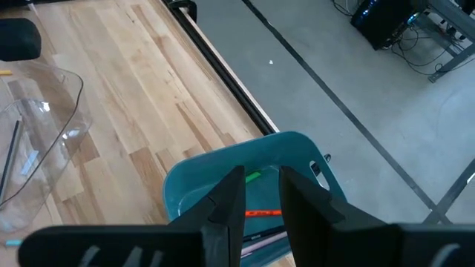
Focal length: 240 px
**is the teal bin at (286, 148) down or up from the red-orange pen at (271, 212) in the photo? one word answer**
up

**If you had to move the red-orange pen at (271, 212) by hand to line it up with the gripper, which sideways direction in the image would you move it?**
left

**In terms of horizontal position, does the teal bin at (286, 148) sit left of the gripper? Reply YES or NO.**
NO

